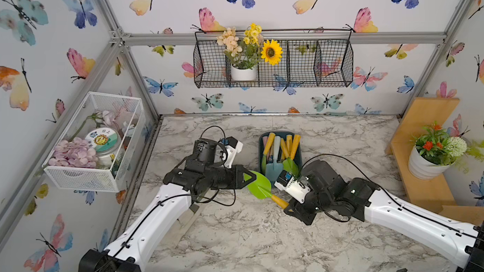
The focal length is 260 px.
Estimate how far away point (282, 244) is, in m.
0.862
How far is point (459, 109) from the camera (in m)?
0.907
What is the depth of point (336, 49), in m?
0.965
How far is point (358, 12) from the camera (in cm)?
90.9
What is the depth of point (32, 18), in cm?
64.5
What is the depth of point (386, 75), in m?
1.106
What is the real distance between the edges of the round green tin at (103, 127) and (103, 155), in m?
0.077
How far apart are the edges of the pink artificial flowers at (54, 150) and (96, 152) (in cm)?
8.4
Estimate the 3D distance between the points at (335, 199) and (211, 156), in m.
0.315
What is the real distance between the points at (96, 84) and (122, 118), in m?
0.136
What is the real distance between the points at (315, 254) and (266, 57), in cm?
64.7
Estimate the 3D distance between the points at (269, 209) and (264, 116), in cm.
48.2
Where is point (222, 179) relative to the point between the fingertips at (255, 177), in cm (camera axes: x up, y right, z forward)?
1.0, -8.1, -10.6
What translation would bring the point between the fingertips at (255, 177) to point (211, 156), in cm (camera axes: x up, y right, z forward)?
7.2, -10.2, -13.9
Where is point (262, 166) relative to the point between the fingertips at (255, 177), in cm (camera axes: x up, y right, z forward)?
1.6, 1.8, 19.0
